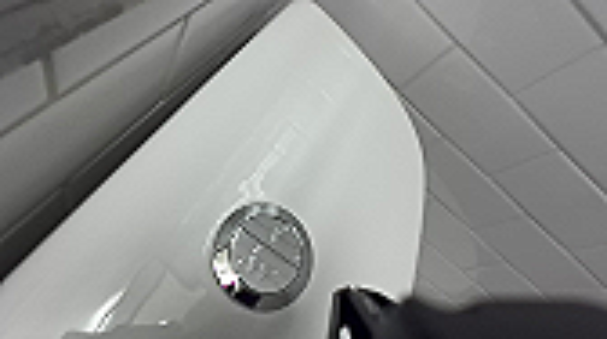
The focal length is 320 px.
What's the z-distance of the spot at pixel (395, 81) from the camera? Measure in cm.
From the look of it, the spot at pixel (395, 81) is 36.9 cm from the camera.

Which lies at a shorter distance from the camera: the spot at pixel (330, 77) or the spot at pixel (457, 221)?
In the comparison between the spot at pixel (330, 77) and the spot at pixel (457, 221), the closer to the camera is the spot at pixel (330, 77).

What's the straight distance from the spot at pixel (330, 77) over to the spot at pixel (305, 124)? Measure in cm.
The distance separating the spot at pixel (330, 77) and the spot at pixel (305, 124) is roughly 5.7 cm.

Distance of the spot at pixel (348, 218) from camera < 33 cm?
Yes.

What distance separates the spot at pixel (305, 124) from the camera? Measure in cm.
The estimated depth of the spot at pixel (305, 124) from the camera is 26.1 cm.

Give me the depth of the spot at pixel (395, 106). Measure in cm.
From where the picture was taken, the spot at pixel (395, 106) is about 30.9 cm away.

